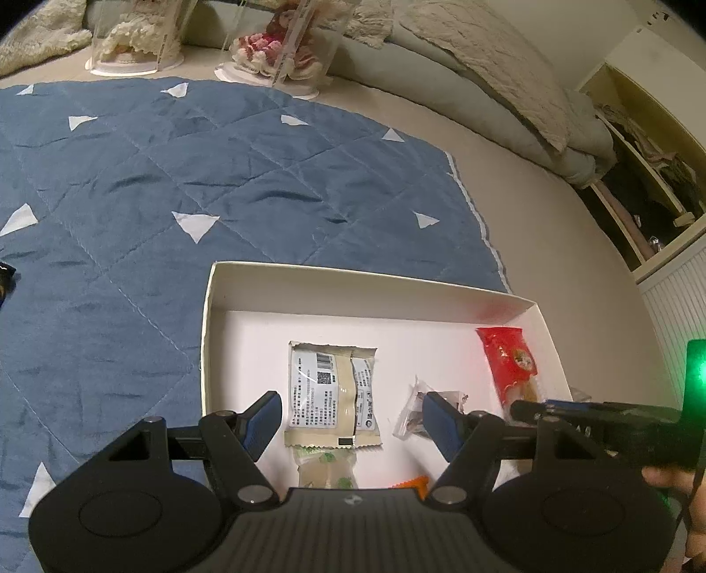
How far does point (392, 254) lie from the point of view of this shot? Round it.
33 centimeters
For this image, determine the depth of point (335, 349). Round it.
23 centimeters
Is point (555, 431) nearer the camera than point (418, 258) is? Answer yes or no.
yes
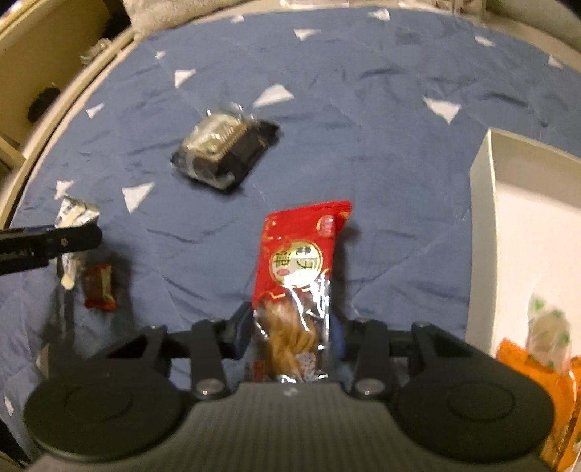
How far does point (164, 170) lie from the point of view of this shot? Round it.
24 centimeters
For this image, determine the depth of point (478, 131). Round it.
19 centimeters
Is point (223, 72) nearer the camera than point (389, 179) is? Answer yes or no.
no
